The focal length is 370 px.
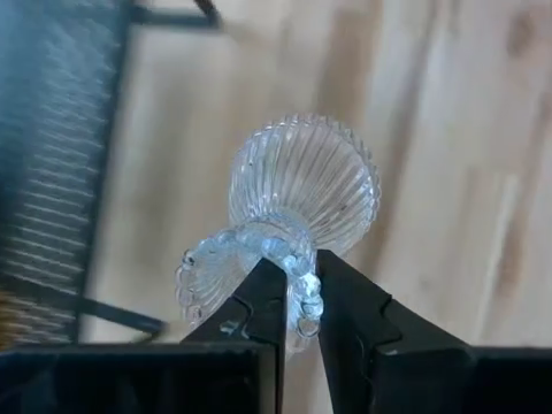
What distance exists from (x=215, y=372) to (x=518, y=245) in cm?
32.4

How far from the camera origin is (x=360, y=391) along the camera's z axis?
0.224ft

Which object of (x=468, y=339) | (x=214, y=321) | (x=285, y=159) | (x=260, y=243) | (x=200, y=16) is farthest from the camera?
(x=200, y=16)

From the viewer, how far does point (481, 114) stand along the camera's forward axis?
0.299m

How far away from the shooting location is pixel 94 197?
371 millimetres

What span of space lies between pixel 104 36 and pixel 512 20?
1.198 feet

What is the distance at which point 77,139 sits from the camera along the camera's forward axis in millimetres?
375

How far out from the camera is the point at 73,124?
0.377 m

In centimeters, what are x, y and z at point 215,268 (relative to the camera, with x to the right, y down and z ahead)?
(-1.8, 1.8, 11.1)

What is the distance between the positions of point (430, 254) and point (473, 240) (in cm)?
3.4

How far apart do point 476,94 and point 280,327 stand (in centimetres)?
30.3

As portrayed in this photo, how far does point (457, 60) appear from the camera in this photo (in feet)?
0.993

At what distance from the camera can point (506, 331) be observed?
29.5cm

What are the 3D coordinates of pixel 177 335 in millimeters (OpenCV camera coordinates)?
(-95, 124, 354)

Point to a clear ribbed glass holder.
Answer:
[290,207]

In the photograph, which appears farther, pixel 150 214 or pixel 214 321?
pixel 150 214

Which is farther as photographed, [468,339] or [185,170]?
[185,170]

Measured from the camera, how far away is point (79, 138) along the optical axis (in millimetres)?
375
